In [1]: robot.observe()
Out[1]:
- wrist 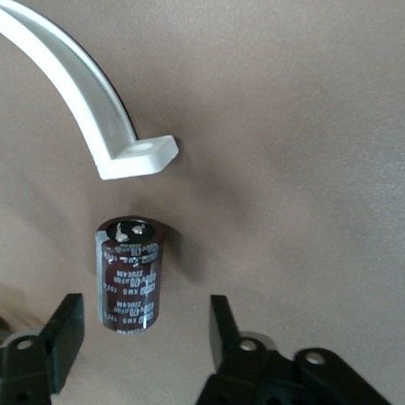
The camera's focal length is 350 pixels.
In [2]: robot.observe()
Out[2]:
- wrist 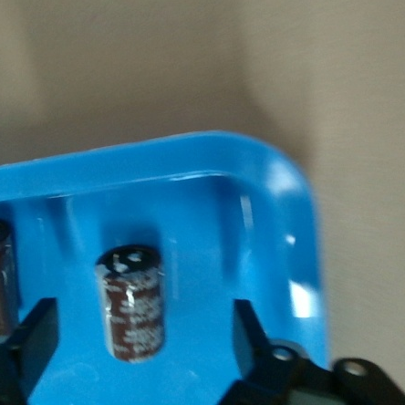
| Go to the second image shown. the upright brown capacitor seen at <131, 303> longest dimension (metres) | 0.05 |
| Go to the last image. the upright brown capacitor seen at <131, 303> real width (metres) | 0.03 |
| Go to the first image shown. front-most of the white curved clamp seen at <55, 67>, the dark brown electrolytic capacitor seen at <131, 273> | white curved clamp |
